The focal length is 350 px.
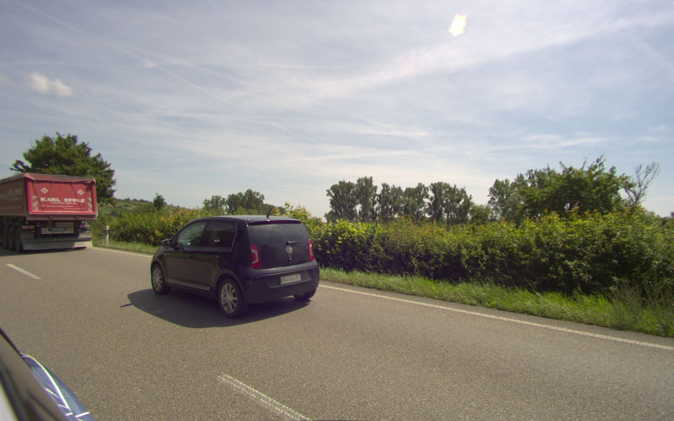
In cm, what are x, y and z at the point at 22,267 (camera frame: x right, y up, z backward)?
(-926, -168, -1049)

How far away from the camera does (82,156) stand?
99.9 feet

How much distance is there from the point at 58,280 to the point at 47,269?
245 centimetres

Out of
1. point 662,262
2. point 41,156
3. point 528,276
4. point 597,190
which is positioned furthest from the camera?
point 41,156

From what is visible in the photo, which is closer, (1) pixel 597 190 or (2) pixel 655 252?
(2) pixel 655 252

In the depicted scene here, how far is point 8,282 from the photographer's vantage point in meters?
8.00

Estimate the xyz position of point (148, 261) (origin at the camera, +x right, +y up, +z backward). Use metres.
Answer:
(-6.18, -1.70, -11.79)

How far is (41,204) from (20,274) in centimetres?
463

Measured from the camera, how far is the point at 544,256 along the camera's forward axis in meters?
6.93

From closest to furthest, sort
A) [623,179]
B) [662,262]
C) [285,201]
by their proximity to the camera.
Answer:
[662,262]
[285,201]
[623,179]

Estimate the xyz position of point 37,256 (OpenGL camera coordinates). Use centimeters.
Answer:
(-1134, -176, -1350)

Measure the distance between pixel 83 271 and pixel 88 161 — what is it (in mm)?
27463

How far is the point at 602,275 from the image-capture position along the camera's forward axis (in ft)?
20.8

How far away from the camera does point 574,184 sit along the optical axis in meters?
23.4

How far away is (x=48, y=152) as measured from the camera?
91.1 feet

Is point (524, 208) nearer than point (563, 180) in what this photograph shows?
No

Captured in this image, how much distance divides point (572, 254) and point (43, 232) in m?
16.9

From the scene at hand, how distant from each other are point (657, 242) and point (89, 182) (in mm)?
17334

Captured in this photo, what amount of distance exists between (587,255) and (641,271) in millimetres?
800

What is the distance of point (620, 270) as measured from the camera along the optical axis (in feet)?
20.7

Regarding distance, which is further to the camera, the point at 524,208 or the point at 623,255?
the point at 524,208

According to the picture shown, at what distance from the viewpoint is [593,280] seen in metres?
6.21

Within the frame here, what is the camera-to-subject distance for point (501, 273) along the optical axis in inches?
300
